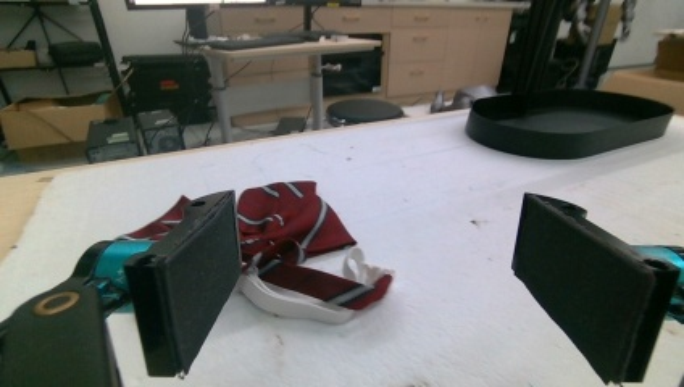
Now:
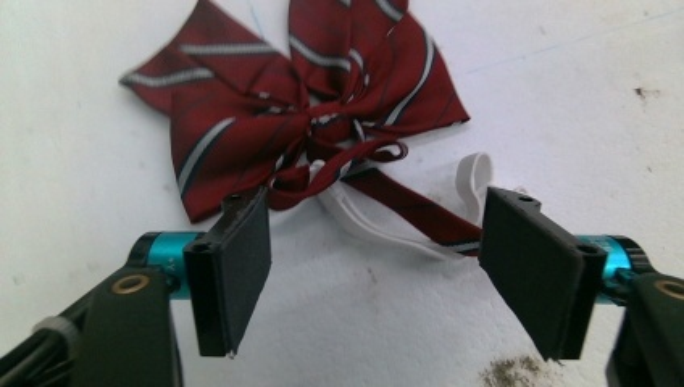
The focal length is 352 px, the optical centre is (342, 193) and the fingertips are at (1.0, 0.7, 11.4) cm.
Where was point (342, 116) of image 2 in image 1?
[262, 239]
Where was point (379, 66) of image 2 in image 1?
[291, 217]
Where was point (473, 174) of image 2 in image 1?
[350, 258]
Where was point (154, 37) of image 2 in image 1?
[144, 220]
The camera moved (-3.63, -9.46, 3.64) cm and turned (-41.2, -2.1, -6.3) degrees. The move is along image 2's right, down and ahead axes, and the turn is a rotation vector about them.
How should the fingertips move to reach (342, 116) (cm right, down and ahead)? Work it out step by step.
Match in image 1: (262, 239)
Lens distortion: small
Without the rotation = (262, 239) rotated by (41.2, 2.1, 6.3) degrees = (272, -52)
Shift in y = -52 - 116 = -168 px
Pixels from centre = -52 - 193 = -245 px
Depth = (focal length · move down - pixels from centre · move ahead) / shift = (352 · (-9.46) - (-245) · 3.64) / (-168) = (-3329.92 - (-891.8)) / (-168) = -2438.12 / (-168) = 14.5 cm
Right of the camera = (x - centre x) · depth / focal length = (342 - 342) · 14.5 / 352 = 0.0 cm
Down from the camera = (y - centre y) · depth / focal length = (116 - 193) · 14.5 / 352 = -3.2 cm
Offset = (right, down, depth) - fingertips = (0.0, -3.2, 14.5) - (1.0, 0.7, 11.4) = (-1.0, -3.9, 3.1) cm
If I closed now, would that point be between the fingertips? no
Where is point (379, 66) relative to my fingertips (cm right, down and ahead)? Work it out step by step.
Match in image 1: (291, 217)
Lens distortion: small
Without the rotation = (291, 217) rotated by (41.2, 2.1, 6.3) degrees = (307, -81)
Shift in y = -81 - 66 = -147 px
Pixels from centre = -81 - 193 = -274 px
Depth = (focal length · move down - pixels from centre · move ahead) / shift = (352 · (-9.46) - (-274) · 3.64) / (-147) = (-3329.92 - (-997.36)) / (-147) = -2332.56 / (-147) = 15.9 cm
Right of the camera = (x - centre x) · depth / focal length = (379 - 342) · 15.9 / 352 = 1.7 cm
Down from the camera = (y - centre y) · depth / focal length = (66 - 193) · 15.9 / 352 = -5.7 cm
Offset = (right, down, depth) - fingertips = (1.7, -5.7, 15.9) - (1.0, 0.7, 11.4) = (0.7, -6.4, 4.5) cm
If I closed now, would that point be between the fingertips? no
